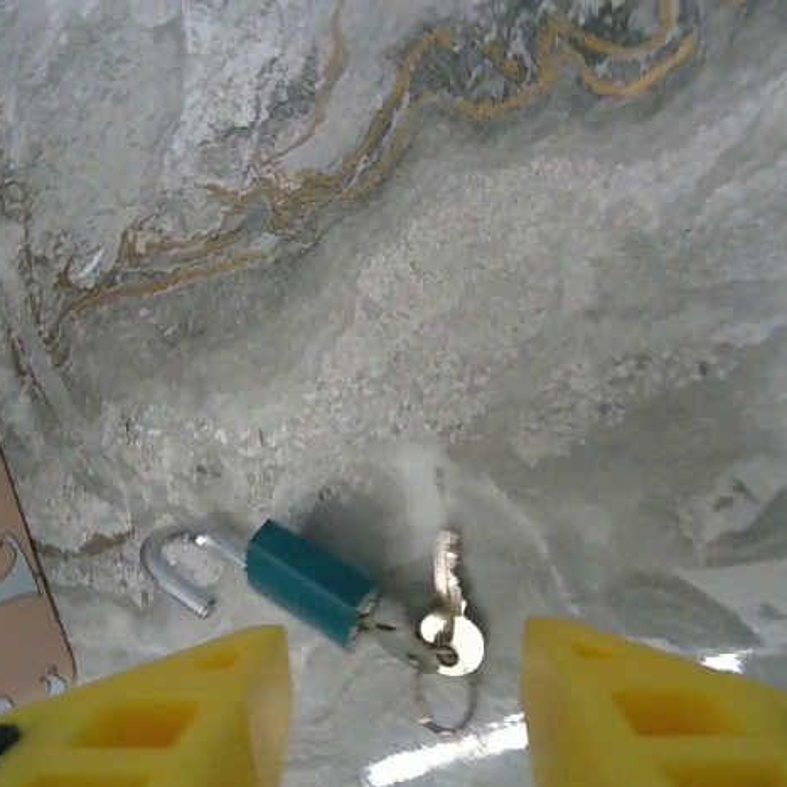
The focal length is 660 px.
To be in line with the small blue-bodied padlock, the fingertips should slide 2 centimeters left.
